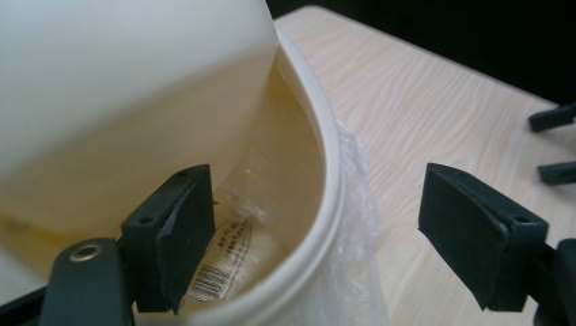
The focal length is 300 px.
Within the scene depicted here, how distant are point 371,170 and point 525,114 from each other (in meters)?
0.24

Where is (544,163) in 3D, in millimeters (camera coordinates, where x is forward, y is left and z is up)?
(320, -280, 0)

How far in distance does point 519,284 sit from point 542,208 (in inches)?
11.43

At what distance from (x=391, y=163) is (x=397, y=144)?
1.21 inches

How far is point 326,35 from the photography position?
471 millimetres

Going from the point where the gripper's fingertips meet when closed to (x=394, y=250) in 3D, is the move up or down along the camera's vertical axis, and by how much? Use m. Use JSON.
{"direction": "down", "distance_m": 0.065}

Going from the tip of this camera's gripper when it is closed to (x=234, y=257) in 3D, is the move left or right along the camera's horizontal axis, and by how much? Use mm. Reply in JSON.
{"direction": "left", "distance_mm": 50}

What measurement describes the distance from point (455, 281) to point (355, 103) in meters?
0.22

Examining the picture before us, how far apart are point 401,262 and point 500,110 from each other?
27.2cm

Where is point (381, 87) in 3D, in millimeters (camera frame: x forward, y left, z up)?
(390, -123, 100)

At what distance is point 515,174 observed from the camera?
0.31 meters

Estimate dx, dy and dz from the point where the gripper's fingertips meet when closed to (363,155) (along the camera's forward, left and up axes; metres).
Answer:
(0.195, -0.069, 0.016)

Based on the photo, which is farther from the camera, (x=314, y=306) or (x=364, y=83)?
(x=364, y=83)

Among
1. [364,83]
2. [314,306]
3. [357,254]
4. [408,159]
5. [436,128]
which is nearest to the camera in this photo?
[314,306]

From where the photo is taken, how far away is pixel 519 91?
0.41m

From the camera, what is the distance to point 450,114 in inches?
14.29

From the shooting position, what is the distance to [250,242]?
0.753 ft

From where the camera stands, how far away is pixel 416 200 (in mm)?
278

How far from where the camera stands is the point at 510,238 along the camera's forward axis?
62 mm

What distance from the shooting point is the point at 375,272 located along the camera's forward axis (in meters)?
0.23

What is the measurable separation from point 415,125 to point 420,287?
0.623 feet

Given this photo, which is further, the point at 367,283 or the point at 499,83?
the point at 499,83

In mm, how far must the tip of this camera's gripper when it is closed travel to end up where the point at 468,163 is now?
270

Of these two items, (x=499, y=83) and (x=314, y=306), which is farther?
(x=499, y=83)

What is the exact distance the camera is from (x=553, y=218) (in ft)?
0.90

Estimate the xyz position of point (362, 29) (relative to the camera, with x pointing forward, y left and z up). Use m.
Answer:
(0.494, -0.124, 0.225)

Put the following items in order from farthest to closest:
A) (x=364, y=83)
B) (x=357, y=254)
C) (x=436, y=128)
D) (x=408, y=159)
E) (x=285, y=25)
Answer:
(x=285, y=25) → (x=364, y=83) → (x=436, y=128) → (x=408, y=159) → (x=357, y=254)
